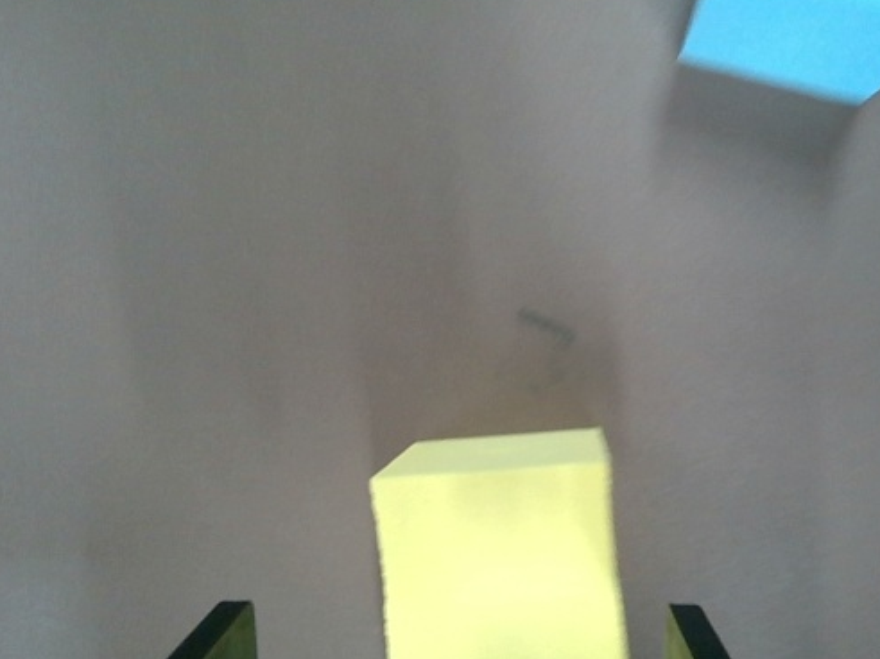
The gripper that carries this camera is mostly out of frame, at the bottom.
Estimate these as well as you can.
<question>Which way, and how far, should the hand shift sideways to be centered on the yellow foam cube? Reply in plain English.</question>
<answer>About 0.8cm right, I think.</answer>
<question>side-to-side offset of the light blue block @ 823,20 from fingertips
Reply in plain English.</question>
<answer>9.2cm right, more or less.</answer>
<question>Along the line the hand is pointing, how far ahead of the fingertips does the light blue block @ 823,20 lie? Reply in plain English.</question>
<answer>Approximately 2.5cm.</answer>
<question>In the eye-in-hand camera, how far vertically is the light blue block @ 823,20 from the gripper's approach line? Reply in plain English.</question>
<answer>15.3cm up in the tool frame.</answer>
